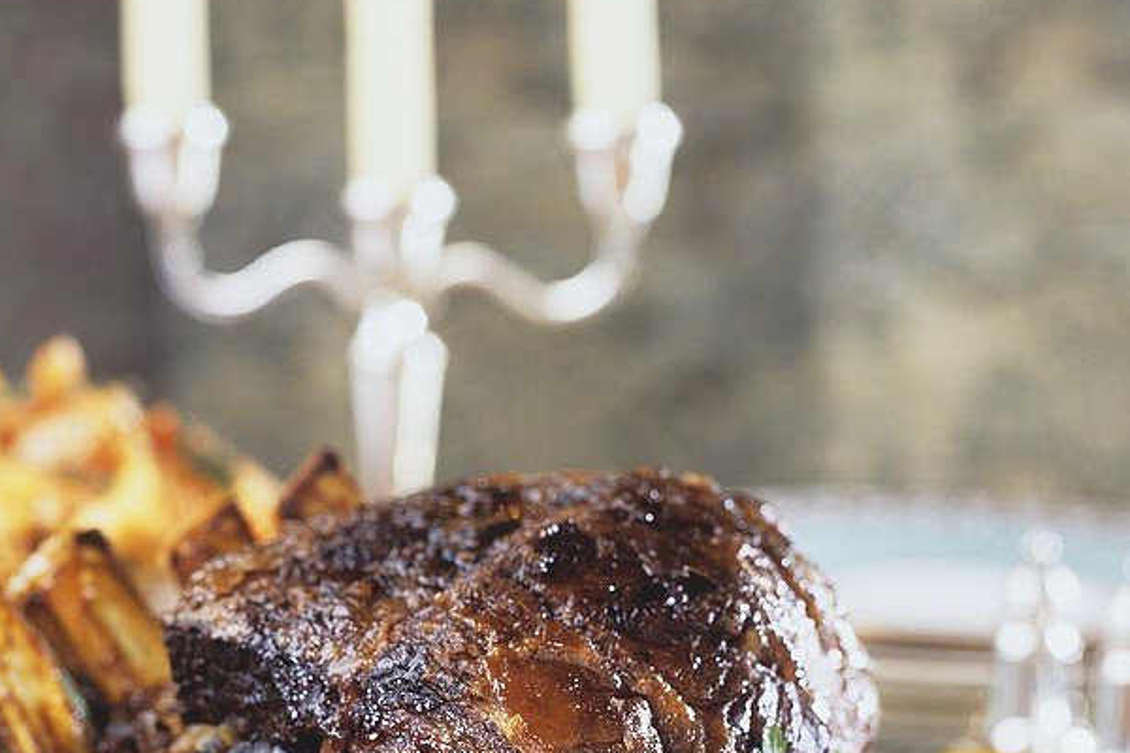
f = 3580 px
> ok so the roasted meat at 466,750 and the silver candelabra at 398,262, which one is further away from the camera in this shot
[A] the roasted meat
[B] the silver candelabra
[B]
